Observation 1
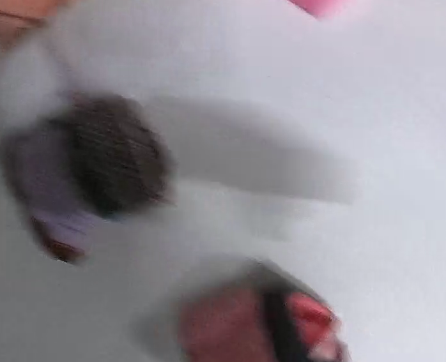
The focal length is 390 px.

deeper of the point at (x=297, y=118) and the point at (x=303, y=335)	The point at (x=297, y=118).
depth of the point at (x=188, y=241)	18.3 centimeters.
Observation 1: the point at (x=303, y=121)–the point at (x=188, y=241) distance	8.0 centimeters.
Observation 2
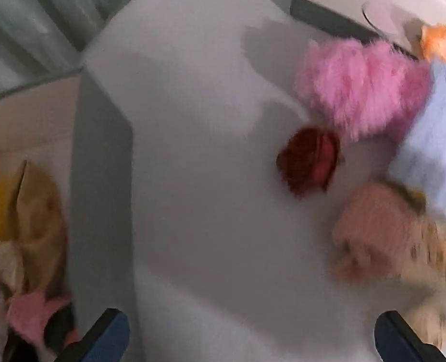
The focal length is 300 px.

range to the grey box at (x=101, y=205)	17.7 centimeters.
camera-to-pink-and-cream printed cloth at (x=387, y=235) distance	17.3 centimeters.
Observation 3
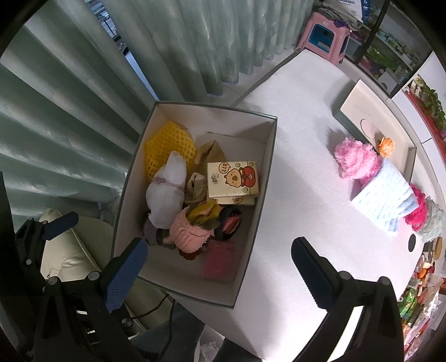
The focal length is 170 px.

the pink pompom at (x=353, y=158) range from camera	23.2 centimeters.
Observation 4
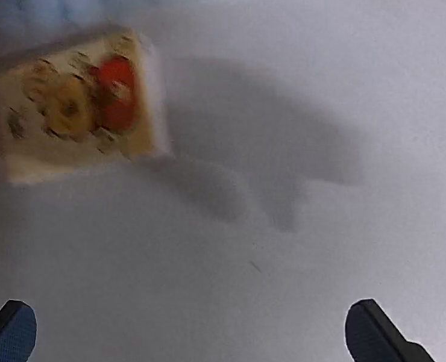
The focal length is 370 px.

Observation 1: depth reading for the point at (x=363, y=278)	17.4 centimeters.
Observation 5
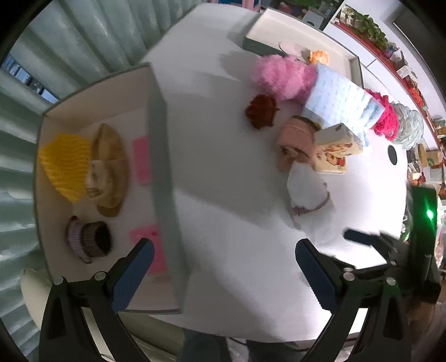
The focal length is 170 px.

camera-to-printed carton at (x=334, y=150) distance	20.6 centimeters.
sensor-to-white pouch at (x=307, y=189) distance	20.8 centimeters.
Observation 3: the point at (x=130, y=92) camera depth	53.3 centimeters.
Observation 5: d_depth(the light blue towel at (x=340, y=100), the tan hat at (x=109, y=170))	3.1 centimeters.
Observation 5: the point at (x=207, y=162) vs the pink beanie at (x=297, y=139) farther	The point at (x=207, y=162).
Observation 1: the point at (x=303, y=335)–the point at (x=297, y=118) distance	10.1 centimeters.
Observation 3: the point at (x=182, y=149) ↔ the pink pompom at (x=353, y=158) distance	31.2 centimeters.
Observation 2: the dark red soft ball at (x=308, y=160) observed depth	20.1 centimeters.
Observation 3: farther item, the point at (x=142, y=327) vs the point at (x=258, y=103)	The point at (x=142, y=327).
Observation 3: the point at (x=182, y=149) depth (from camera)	29.2 centimeters.
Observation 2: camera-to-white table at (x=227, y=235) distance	22.5 centimeters.
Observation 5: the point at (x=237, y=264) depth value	23.4 centimeters.
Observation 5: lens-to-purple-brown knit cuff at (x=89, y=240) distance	17.3 centimeters.
